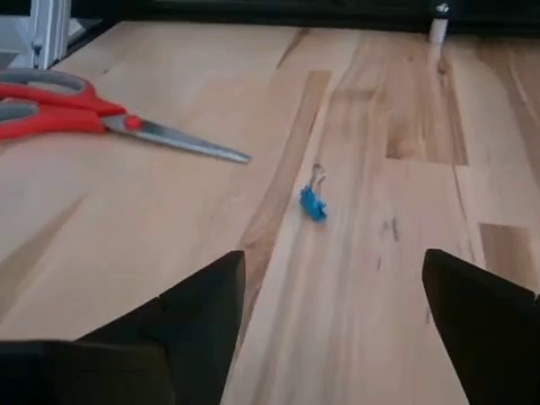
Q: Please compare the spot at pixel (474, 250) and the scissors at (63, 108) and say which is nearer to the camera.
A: The spot at pixel (474, 250)
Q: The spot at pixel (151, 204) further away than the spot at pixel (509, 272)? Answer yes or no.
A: Yes
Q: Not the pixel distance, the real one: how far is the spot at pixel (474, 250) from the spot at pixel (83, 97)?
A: 24.1 centimeters
